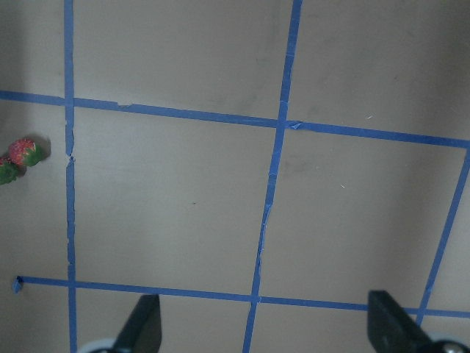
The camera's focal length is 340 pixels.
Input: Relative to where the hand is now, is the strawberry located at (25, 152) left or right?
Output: Left
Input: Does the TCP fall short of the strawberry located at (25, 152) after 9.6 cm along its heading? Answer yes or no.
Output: Yes
